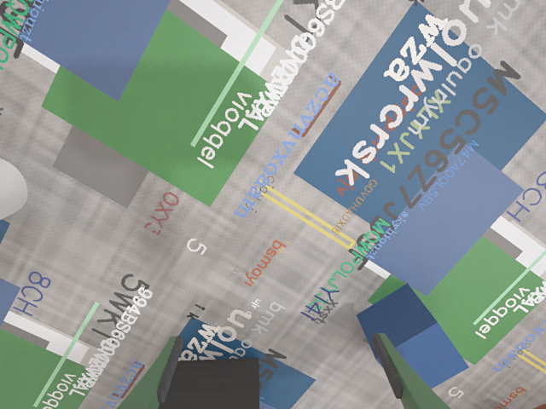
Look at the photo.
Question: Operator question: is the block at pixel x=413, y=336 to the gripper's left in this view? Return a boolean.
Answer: False

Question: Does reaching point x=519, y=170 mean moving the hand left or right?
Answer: Right.

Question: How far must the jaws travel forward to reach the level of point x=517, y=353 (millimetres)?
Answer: 34 mm.

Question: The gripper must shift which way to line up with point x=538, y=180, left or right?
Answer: Right.

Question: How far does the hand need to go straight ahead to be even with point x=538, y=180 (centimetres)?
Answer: 3.2 cm.

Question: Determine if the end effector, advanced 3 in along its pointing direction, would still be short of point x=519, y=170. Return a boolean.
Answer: False

